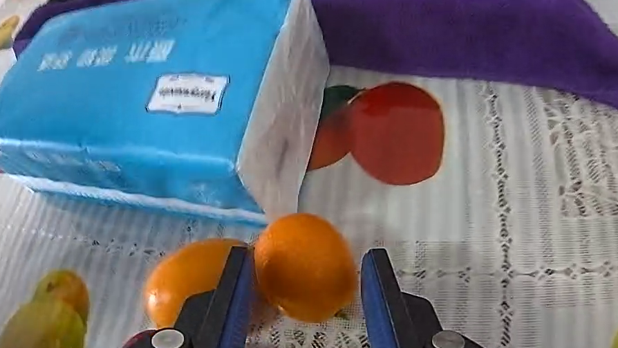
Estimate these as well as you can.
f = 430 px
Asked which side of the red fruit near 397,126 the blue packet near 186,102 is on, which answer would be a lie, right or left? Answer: Right.
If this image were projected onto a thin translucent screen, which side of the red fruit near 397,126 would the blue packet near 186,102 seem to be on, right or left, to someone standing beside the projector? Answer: Left.
